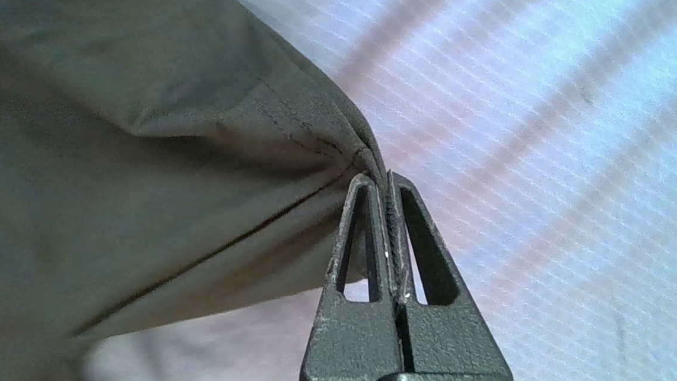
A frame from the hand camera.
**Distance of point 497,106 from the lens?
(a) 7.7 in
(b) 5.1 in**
(a) 7.7 in

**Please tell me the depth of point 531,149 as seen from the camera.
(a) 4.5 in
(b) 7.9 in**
(b) 7.9 in

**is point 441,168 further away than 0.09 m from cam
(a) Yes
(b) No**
(a) Yes

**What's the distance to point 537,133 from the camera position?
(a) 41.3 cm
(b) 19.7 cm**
(b) 19.7 cm

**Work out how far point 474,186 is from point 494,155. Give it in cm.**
2.0 cm.

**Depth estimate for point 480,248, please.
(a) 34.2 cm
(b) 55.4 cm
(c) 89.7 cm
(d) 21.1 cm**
(d) 21.1 cm

